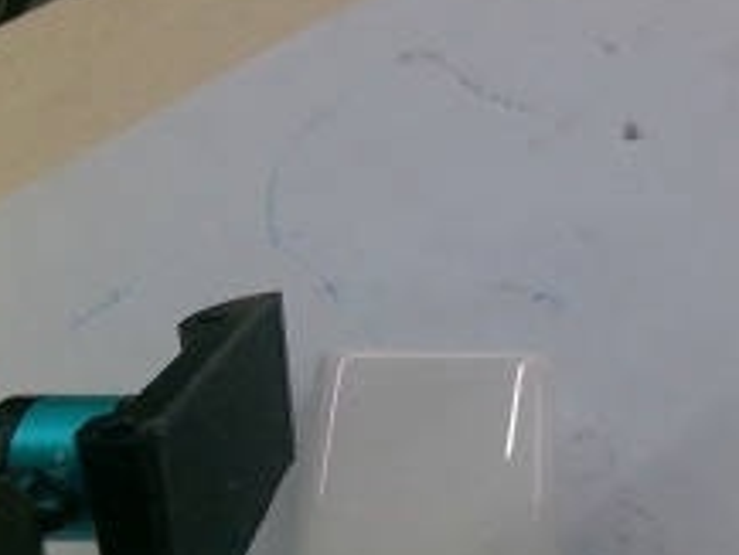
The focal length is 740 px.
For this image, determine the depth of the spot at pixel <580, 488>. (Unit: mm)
148mm

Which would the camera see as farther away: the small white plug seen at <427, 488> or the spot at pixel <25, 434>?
The small white plug seen at <427, 488>

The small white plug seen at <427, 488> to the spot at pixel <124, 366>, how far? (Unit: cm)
8.6cm

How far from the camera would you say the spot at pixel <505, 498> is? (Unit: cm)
12.6cm

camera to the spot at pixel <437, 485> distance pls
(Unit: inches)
5.1in

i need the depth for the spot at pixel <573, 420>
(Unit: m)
0.156m

